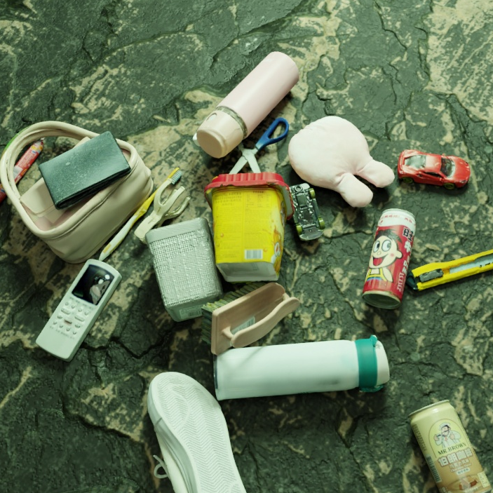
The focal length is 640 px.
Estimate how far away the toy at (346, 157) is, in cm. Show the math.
Opposite edges: (303, 128), (371, 202)
Actual span across the view ~ 15.0 cm
Apparent span = sqrt((371 - 303)**2 + (202 - 128)**2) = 100 px
Depth = focal length * actual span / apparent span = 640 * 15.0 / 100 = 96.0 cm
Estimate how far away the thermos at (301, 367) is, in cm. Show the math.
Opposite edges: (214, 379), (389, 363)
Actual span across the view ~ 22.9 cm
Apparent span = sqrt((389 - 214)**2 + (379 - 363)**2) = 176 px
Depth = focal length * actual span / apparent span = 640 * 22.9 / 176 = 83.3 cm
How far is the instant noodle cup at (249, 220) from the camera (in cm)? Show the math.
Opposite edges: (249, 173), (249, 281)
Actual span across the view ~ 14.7 cm
Apparent span = 281 - 173 = 108 px
Depth = focal length * actual span / apparent span = 640 * 14.7 / 108 = 87.1 cm
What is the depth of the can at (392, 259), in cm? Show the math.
Opposite edges: (399, 208), (380, 307)
Actual span across the view ~ 14.1 cm
Apparent span = sqrt((399 - 380)**2 + (307 - 208)**2) = 101 px
Depth = focal length * actual span / apparent span = 640 * 14.1 / 101 = 89.3 cm
